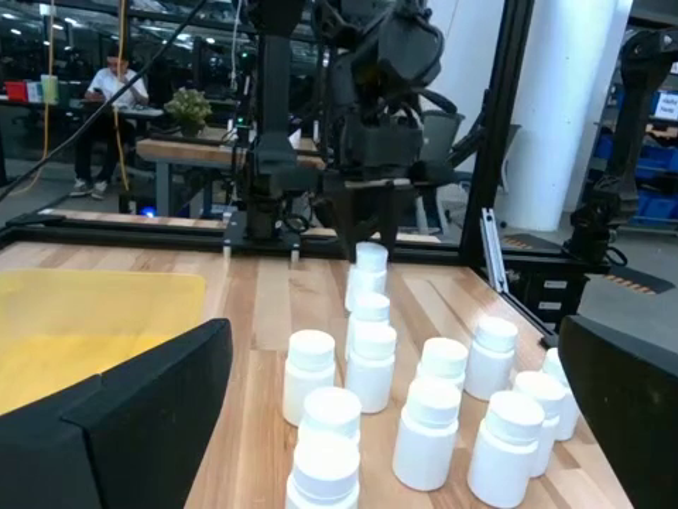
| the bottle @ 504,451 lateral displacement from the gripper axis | 85 millimetres to the right |
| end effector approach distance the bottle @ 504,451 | 142 millimetres |
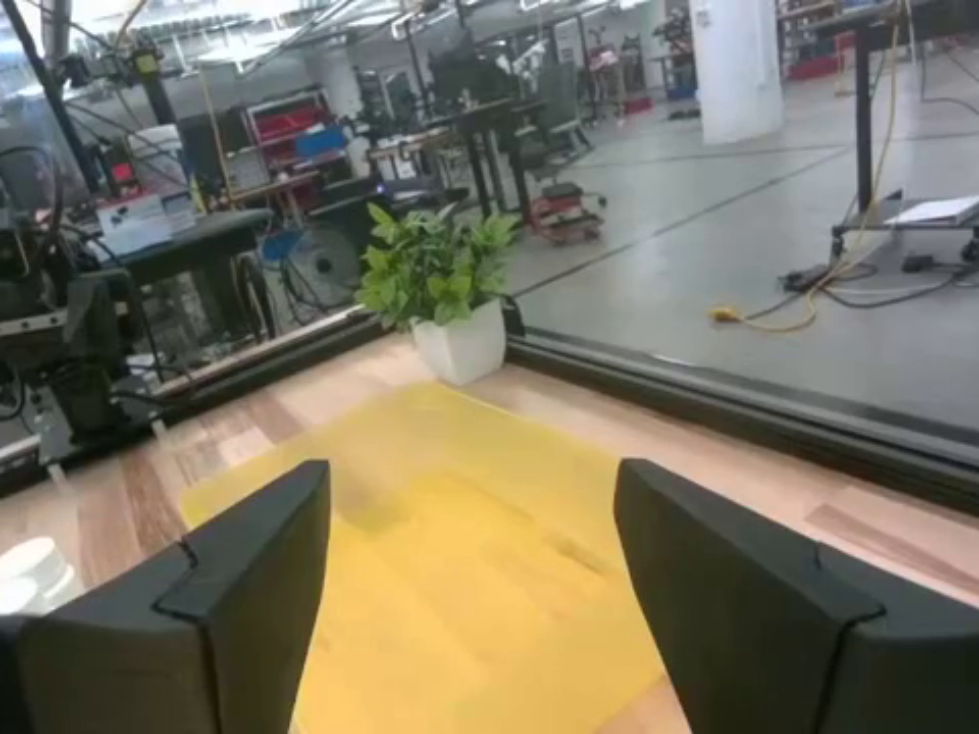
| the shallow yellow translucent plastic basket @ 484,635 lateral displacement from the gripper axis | 24 millimetres to the right |
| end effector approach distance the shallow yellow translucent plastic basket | 167 millimetres |
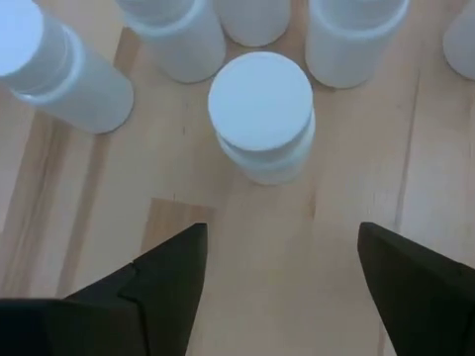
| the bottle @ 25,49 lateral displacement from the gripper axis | 99 millimetres to the left |
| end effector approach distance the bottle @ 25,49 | 36 millimetres |
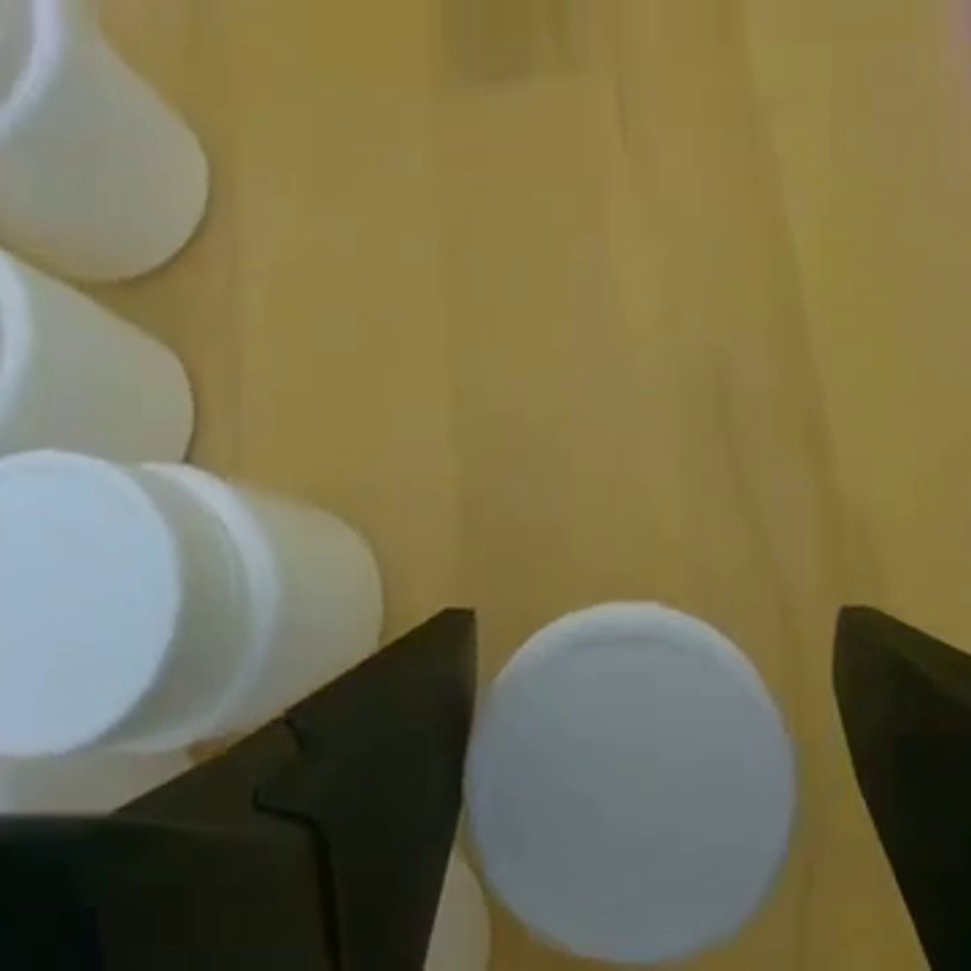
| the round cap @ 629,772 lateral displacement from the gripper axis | 5 millimetres to the left |
